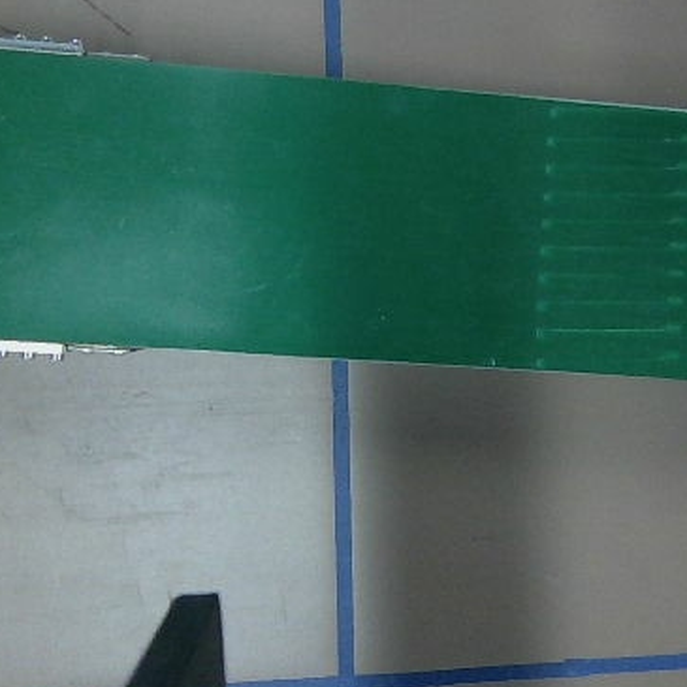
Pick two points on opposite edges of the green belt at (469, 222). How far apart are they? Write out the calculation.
Physical size ≈ 14.7 cm
Edges: (461, 364), (478, 94)
Size in pixels = √((478 − 461)² + (364 − 94)²) = 271 px
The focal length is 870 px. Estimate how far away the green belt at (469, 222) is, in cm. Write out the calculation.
Distance from the camera = focal length × physical size / size in pixels = 870 × 14.7 / 271 = 47.2 cm
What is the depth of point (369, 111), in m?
0.47
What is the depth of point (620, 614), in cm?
55.5
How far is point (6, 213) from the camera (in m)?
0.45
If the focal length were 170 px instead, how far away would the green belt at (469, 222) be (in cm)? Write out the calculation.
Distance from the camera = focal length × physical size / size in pixels = 170 × 14.7 / 271 = 9.2 cm
